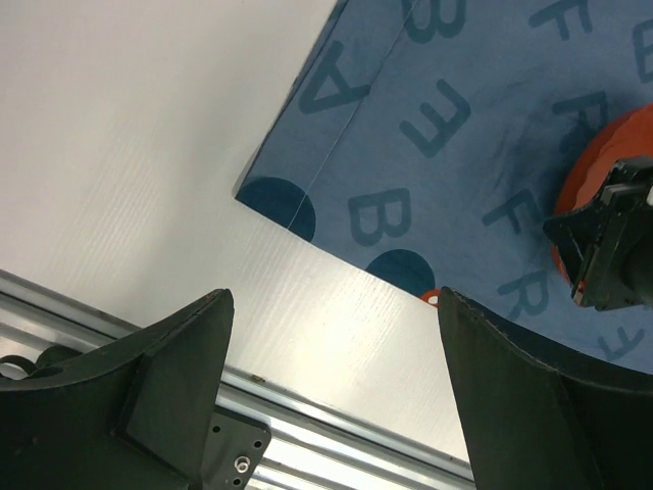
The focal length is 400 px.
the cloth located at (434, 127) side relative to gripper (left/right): Right
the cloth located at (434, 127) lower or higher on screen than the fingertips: Higher
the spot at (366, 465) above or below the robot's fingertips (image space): Below
